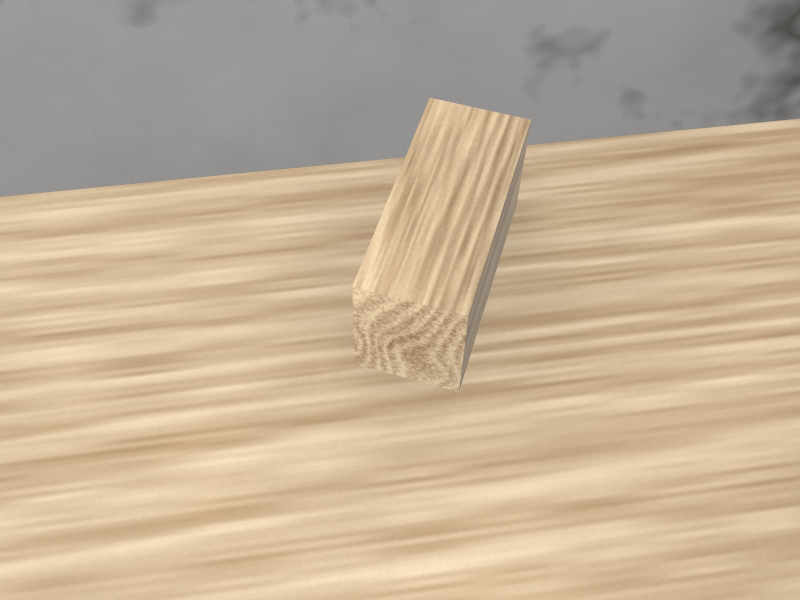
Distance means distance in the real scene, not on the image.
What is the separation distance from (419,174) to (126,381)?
7.7 cm

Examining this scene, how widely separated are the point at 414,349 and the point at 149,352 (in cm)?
6.0

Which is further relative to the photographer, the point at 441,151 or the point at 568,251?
the point at 568,251

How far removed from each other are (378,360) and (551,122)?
0.475 feet

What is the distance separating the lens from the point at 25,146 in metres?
0.307

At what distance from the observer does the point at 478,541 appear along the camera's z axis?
0.200m

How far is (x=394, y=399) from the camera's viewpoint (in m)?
0.218

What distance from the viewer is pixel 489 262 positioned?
0.702 feet

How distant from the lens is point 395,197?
0.214m

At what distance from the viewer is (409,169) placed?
219 millimetres

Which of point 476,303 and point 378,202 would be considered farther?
point 378,202

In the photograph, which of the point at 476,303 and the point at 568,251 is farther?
the point at 568,251

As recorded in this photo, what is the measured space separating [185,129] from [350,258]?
3.86 inches

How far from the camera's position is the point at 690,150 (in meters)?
0.264

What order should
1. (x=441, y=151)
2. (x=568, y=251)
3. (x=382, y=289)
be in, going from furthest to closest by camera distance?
(x=568, y=251) → (x=441, y=151) → (x=382, y=289)

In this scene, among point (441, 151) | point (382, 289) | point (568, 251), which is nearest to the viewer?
point (382, 289)

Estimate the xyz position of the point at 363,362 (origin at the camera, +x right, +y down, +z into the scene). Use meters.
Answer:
(-0.008, 0.014, 0.221)

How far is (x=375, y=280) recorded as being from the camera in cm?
20.1

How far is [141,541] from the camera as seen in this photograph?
0.650 feet

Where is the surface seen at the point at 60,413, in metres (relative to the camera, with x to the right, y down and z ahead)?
(-0.072, 0.024, 0.215)

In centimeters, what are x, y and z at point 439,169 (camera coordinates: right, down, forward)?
(0.9, -2.8, 21.9)
